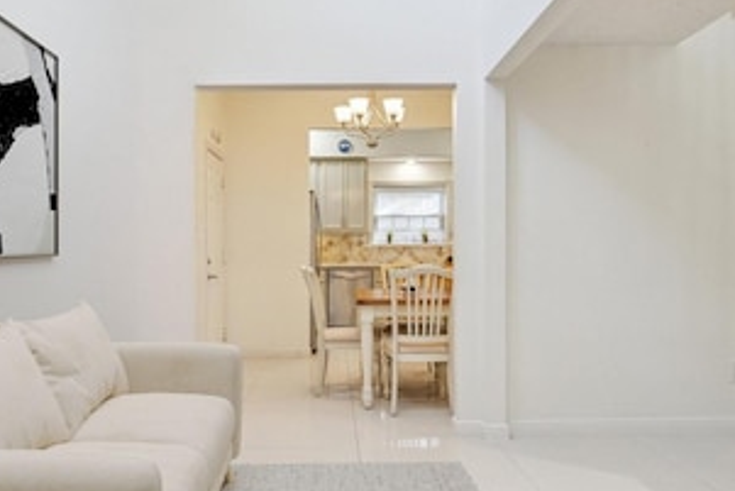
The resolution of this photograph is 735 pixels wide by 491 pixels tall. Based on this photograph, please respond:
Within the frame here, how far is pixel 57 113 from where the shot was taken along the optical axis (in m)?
3.41

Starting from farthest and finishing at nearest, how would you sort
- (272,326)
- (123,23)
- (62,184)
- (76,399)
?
(272,326) → (123,23) → (62,184) → (76,399)

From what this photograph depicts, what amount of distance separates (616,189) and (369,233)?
408 centimetres

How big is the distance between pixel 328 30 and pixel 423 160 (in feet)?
13.1

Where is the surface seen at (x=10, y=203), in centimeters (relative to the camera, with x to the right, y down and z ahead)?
(-138, -16, 289)

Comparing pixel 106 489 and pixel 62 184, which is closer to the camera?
pixel 106 489

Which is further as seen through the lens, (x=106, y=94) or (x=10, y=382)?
(x=106, y=94)

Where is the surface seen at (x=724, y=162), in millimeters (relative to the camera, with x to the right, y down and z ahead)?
(2161, -502, 4686)

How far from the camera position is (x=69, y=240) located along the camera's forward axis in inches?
140

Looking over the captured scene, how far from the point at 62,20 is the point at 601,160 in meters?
3.13

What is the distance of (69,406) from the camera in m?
2.62

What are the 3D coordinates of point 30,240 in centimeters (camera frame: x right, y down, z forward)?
(-139, -2, 307)

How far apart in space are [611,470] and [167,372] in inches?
89.4

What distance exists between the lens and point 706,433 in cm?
462

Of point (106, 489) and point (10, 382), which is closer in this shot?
point (106, 489)

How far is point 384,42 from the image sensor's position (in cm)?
465

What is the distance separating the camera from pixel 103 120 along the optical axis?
3996 millimetres

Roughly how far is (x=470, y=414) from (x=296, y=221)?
393cm

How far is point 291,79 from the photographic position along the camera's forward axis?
4622mm

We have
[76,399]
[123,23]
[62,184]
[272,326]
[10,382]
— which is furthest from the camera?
[272,326]

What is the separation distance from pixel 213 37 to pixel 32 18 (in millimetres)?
1553

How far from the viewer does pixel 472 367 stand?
15.2 ft

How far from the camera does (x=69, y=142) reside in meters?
3.57
